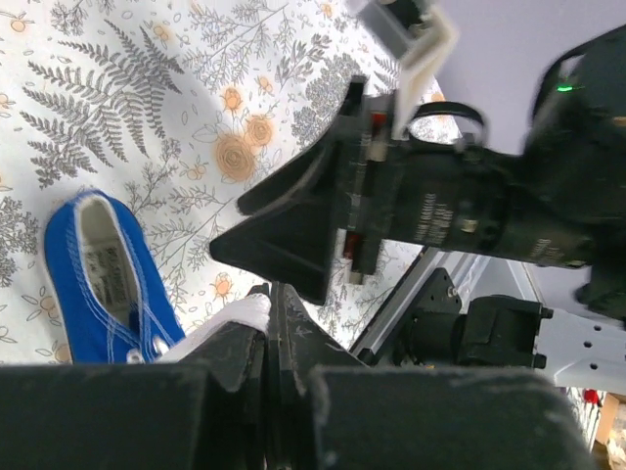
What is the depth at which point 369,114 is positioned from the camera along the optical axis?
19.6cm

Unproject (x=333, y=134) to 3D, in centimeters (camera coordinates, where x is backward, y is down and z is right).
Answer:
(-18.5, -4.4, 0.8)

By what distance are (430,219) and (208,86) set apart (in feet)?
0.832

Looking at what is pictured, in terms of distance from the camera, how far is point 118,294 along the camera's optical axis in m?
0.279

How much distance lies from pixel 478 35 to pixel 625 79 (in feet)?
1.633

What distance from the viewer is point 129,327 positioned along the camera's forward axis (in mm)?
272

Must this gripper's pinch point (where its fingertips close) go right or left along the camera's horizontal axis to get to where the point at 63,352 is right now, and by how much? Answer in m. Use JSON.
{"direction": "left", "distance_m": 0.161}

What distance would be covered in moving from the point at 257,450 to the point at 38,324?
274mm

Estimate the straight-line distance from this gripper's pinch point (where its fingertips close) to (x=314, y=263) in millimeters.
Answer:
83

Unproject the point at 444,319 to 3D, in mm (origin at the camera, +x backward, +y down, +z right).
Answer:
(-487, 96, 148)

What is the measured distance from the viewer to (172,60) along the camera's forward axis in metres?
0.355

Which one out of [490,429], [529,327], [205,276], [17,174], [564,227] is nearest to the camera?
[490,429]

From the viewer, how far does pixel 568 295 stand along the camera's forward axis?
75.6 cm

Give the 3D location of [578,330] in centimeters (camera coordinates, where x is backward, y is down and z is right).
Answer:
(-38.9, 8.5, 23.5)

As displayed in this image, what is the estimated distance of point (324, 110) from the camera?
0.470 meters

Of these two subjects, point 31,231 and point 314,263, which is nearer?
point 314,263

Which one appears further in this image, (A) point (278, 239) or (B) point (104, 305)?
(B) point (104, 305)

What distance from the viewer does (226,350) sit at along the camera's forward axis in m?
0.083

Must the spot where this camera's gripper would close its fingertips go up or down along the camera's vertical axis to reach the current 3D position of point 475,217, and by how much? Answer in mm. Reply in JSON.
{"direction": "up", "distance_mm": 29}

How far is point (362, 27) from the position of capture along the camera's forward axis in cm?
52.8

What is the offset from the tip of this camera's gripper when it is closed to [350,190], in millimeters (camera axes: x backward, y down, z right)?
(-44, -40, 30)

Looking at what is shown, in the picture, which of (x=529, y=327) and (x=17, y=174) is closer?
(x=17, y=174)

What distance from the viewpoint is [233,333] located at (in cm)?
9.3

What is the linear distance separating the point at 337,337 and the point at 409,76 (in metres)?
0.318

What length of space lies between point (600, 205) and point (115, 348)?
0.268 meters

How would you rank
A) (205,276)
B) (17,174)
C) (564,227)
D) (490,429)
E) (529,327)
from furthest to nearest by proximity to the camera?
(529,327)
(205,276)
(17,174)
(564,227)
(490,429)
